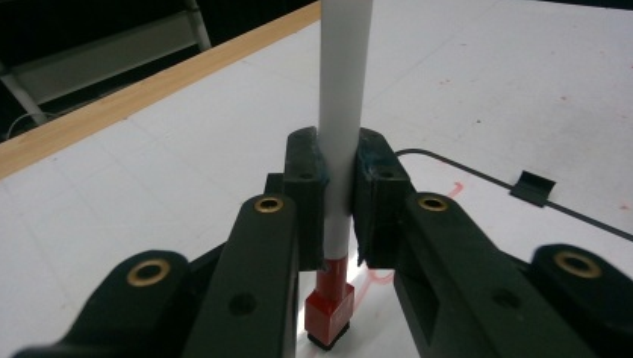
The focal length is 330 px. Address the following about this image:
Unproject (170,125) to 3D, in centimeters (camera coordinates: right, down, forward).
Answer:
(-11.3, -4.2, 25.3)

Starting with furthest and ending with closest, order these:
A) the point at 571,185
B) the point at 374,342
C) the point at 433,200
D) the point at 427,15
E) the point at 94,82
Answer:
1. the point at 94,82
2. the point at 427,15
3. the point at 571,185
4. the point at 374,342
5. the point at 433,200

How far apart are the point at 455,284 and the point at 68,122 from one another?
0.36 meters

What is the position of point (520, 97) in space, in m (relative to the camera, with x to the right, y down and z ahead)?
(0.148, -0.059, 0.238)

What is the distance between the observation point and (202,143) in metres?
0.23

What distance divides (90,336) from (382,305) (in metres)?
0.11

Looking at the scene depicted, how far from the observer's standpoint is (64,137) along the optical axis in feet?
0.94

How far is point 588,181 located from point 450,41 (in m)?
0.19

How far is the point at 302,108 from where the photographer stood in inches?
10.01

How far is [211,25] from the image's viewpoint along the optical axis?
1.50m

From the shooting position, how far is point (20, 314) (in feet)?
0.49

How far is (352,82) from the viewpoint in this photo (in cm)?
7.9

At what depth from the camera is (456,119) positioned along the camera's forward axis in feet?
0.75

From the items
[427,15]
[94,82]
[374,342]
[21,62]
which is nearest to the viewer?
[374,342]

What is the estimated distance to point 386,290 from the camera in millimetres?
139

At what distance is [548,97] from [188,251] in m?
0.26

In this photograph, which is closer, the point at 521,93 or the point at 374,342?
the point at 374,342

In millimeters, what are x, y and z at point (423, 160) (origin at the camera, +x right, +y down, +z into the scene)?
(63, -11, 194)

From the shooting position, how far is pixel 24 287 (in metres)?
0.16

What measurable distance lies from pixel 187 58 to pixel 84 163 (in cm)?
151.1

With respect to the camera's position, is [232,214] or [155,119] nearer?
[232,214]

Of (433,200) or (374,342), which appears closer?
(433,200)

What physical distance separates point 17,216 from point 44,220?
0.02 metres
